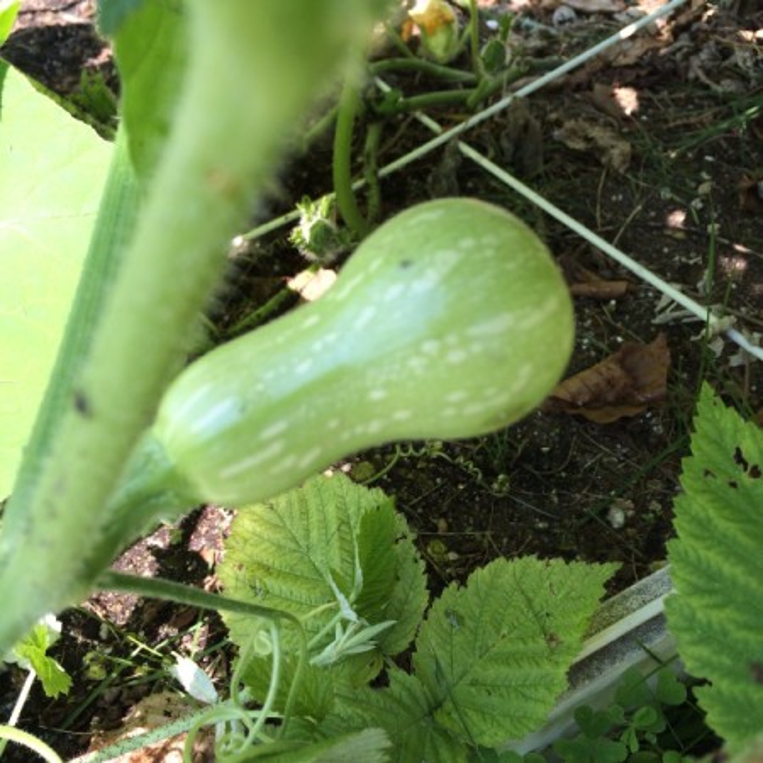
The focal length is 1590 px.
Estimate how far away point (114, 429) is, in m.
0.392
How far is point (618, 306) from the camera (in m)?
0.900
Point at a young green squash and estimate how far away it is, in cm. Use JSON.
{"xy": [378, 355], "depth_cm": 45.2}
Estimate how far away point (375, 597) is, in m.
0.656
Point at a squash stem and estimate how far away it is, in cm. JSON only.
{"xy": [346, 158], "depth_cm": 86.9}
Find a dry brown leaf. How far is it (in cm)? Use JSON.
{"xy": [616, 384], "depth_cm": 85.0}
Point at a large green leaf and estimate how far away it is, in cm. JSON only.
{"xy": [326, 562], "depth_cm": 68.9}
